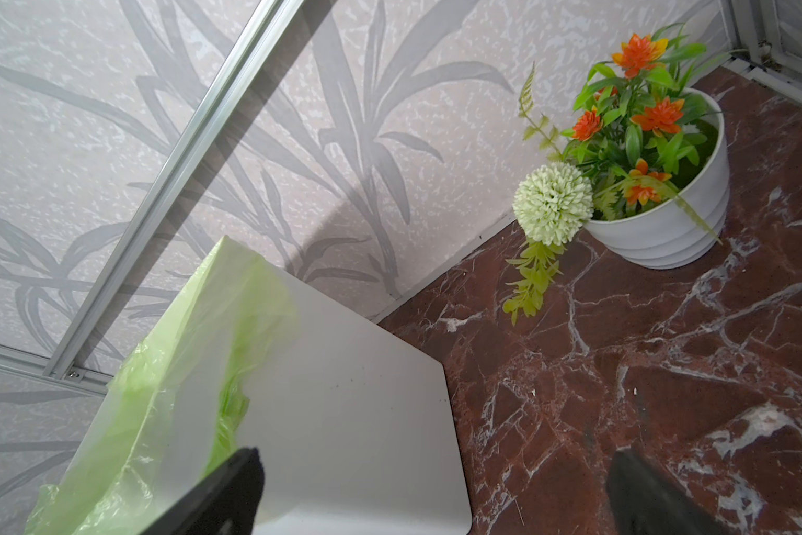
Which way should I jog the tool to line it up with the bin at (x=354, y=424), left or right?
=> Should be left.
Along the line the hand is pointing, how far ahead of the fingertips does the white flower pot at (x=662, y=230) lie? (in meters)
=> 0.199 m along the approach axis.
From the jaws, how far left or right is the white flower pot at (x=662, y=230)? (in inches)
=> Just about 7.5 in to the right.
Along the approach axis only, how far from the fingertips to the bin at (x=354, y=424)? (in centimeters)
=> 16.4 cm.
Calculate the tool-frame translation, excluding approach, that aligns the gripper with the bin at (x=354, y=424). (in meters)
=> Move the gripper 0.065 m to the left and 0.178 m down.
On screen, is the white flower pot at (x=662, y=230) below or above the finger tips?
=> In the photo, the white flower pot at (x=662, y=230) is above the finger tips.
